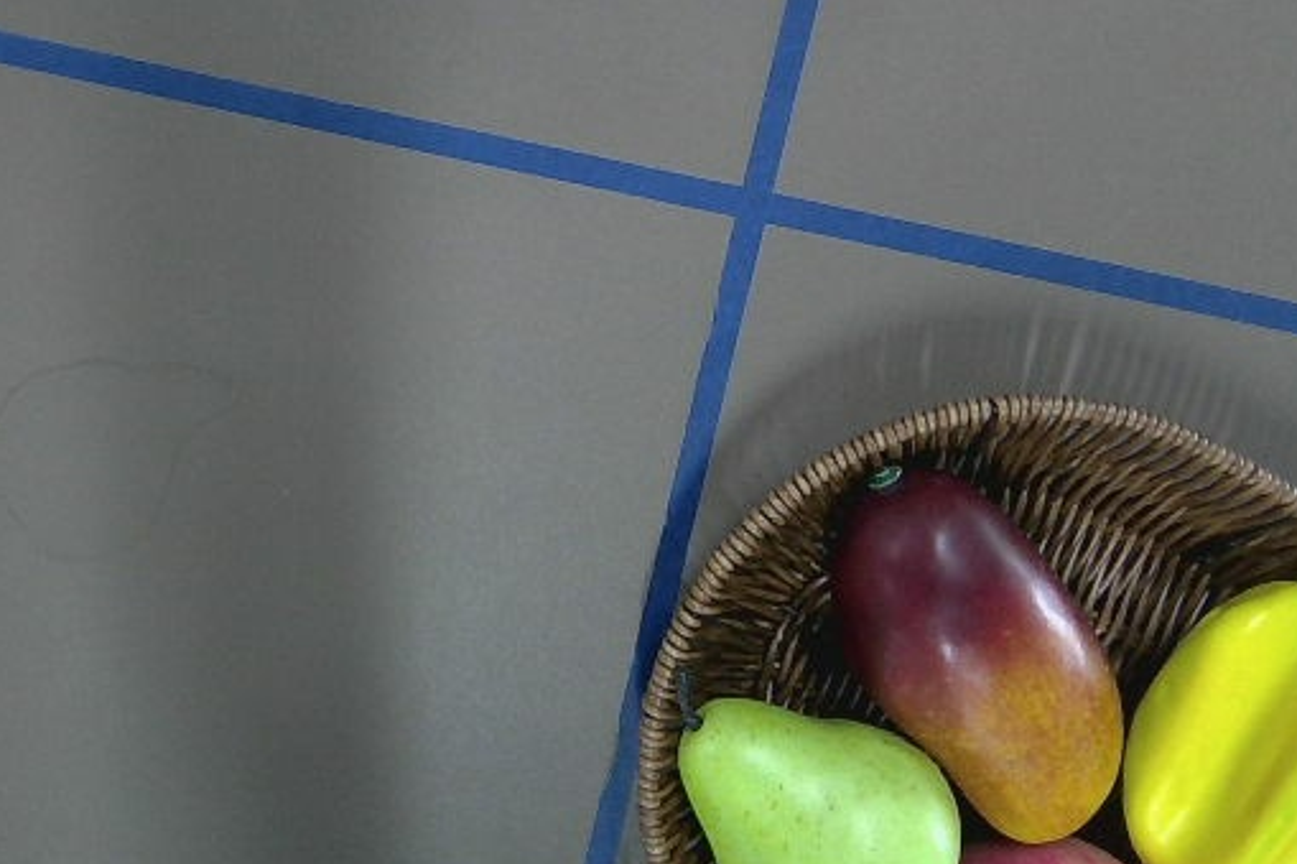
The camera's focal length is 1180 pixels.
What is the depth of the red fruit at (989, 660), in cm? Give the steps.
Physical size ≈ 10.7 cm
Endpoints: (852, 513), (1110, 791)
Size in pixels = √((1110 − 852)² + (791 − 513)²) = 379 px
Distance from the camera = focal length × physical size / size in pixels = 1180 × 10.7 / 379 = 33.3 cm
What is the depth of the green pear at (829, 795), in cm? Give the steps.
Physical size ≈ 7.5 cm
Endpoints: (689, 795), (951, 795)
Size in pixels = 951 − 689 = 262 px
Distance from the camera = focal length × physical size / size in pixels = 1180 × 7.5 / 262 = 33.8 cm
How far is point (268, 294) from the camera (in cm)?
38.3
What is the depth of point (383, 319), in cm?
38.5
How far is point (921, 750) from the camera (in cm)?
35.3
